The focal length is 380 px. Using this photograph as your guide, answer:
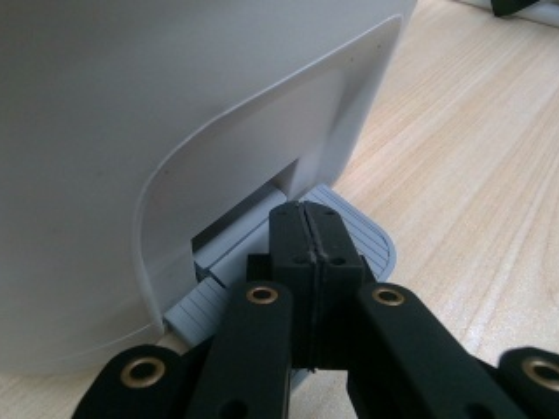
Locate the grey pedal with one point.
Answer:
(351, 229)

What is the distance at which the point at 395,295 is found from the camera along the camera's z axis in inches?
2.81

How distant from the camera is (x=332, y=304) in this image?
7.7cm

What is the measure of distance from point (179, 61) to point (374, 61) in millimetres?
61

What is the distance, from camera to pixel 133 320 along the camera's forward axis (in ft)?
0.267

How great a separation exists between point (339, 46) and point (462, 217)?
107mm

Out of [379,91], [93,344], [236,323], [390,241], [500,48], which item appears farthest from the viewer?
[500,48]

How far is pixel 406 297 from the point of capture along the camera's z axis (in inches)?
2.72

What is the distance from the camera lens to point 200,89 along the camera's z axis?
4.8 centimetres

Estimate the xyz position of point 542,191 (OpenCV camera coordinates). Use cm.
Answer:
(10.9, -0.8, 16.0)

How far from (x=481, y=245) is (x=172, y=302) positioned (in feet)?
0.370

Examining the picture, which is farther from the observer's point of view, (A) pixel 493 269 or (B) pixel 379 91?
(B) pixel 379 91

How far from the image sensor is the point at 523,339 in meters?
0.120

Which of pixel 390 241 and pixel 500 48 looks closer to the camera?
pixel 390 241

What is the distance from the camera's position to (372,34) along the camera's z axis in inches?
2.85

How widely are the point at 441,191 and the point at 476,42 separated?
13.2cm

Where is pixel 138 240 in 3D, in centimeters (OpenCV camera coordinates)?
(-2.3, 0.5, 6.0)

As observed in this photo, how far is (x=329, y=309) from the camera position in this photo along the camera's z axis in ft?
0.254
